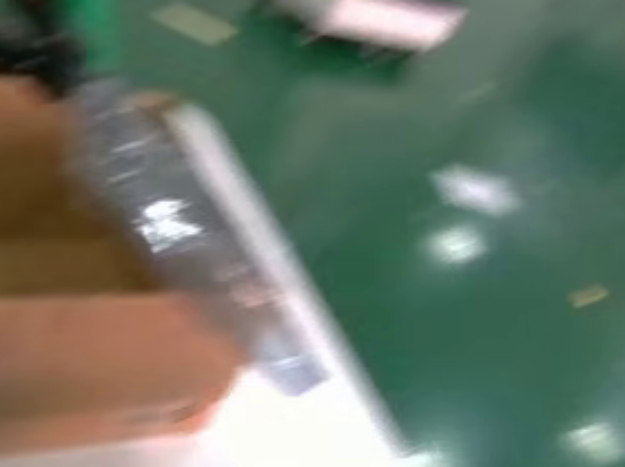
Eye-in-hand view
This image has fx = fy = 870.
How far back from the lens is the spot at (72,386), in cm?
Somewhere near 58.2 cm.

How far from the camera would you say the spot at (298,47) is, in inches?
Looks like 133.5 in.

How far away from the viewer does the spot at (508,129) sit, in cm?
364.1 cm from the camera.

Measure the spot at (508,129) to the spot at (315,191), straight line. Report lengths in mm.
Around 1292 mm, point to point.

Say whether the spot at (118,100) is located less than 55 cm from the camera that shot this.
yes

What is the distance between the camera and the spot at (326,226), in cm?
Looks like 251.5 cm.

